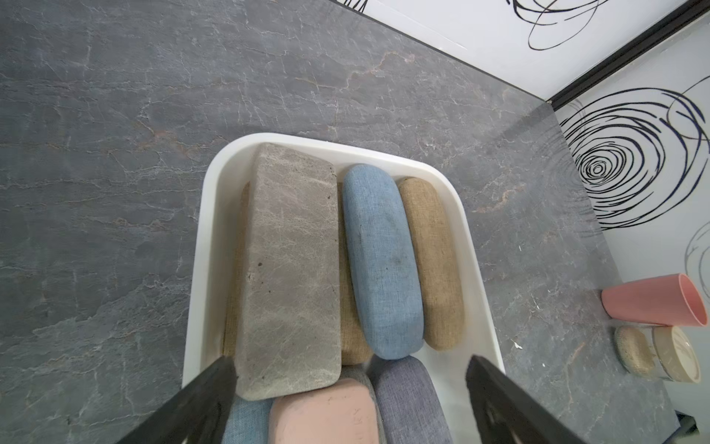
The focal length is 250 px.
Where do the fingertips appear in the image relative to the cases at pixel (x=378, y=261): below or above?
below

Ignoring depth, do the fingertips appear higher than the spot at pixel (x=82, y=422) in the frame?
yes

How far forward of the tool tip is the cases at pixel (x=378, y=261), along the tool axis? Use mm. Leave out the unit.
104

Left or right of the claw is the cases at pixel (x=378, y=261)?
right

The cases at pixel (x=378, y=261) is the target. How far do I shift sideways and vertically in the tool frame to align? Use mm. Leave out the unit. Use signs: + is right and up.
[21, -28]

